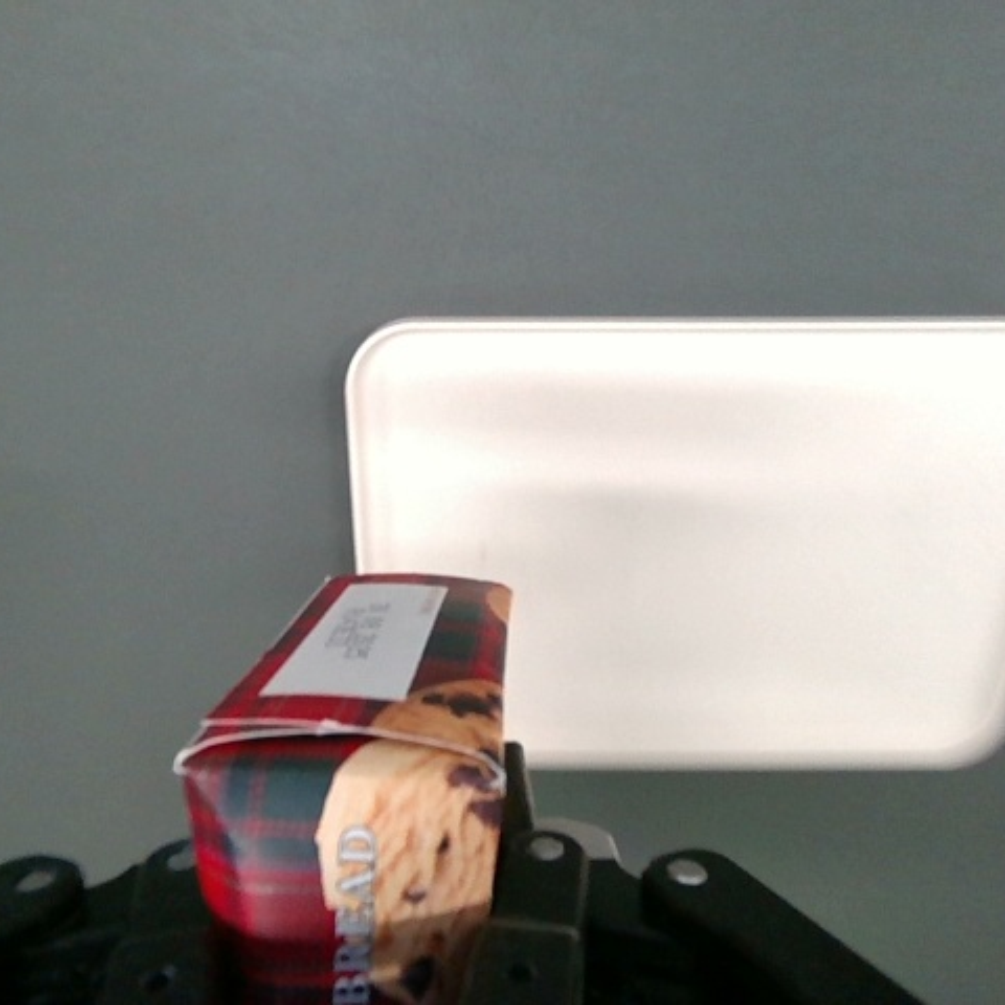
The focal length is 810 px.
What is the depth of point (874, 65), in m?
0.36
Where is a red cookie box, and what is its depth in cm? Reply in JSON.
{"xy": [346, 779], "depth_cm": 9.4}
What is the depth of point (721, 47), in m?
0.36
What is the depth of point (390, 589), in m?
0.15
